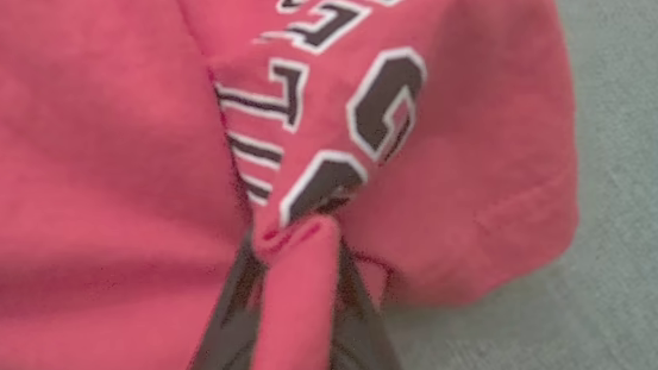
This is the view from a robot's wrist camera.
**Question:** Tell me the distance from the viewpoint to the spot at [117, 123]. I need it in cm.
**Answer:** About 9.8 cm.

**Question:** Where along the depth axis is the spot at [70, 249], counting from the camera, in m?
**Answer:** 0.093 m, roughly.

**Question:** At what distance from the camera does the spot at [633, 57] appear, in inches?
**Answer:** I'd say 10.1 in.

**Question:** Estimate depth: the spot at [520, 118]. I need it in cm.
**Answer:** About 11.7 cm.

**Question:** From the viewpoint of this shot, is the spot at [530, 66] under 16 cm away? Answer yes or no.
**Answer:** Yes

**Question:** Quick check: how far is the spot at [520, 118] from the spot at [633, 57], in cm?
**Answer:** Around 17.2 cm.

